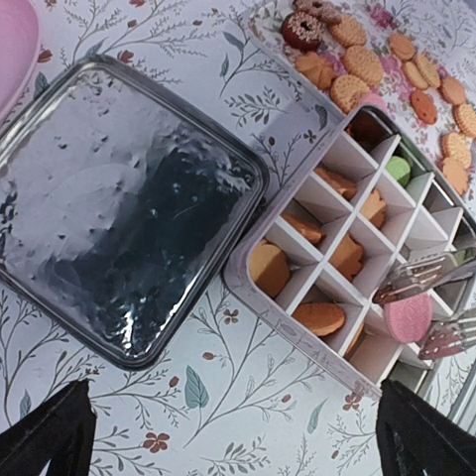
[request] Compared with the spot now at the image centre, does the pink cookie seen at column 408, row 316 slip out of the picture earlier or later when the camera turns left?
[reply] Earlier.
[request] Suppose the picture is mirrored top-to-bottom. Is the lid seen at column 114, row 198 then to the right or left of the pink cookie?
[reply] Left.
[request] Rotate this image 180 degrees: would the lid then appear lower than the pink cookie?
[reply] Yes.
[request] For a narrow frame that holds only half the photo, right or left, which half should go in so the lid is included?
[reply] Left.
